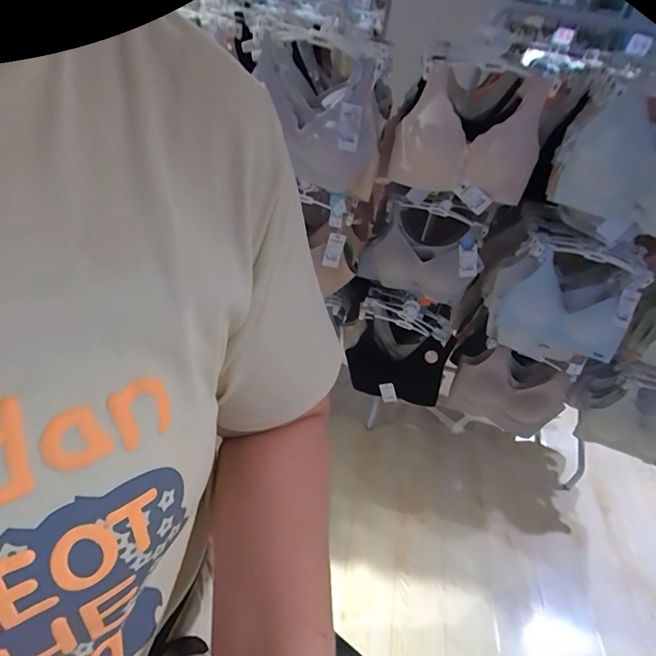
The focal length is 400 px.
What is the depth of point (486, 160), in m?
0.83
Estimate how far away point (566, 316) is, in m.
1.03
